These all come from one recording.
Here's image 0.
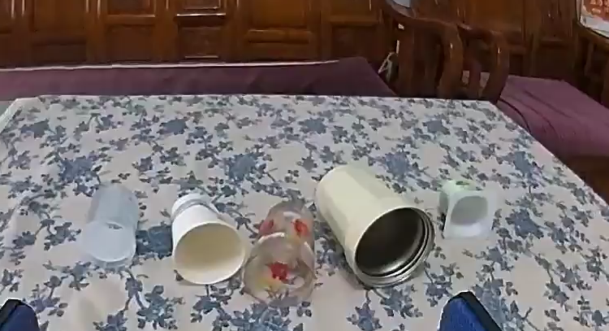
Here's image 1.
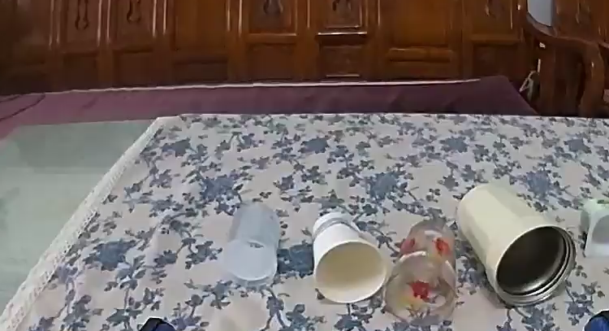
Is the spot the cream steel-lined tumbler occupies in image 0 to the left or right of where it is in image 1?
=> left
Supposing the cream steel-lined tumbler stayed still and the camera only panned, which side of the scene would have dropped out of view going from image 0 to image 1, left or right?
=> right
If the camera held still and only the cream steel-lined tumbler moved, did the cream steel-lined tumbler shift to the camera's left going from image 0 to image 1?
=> no
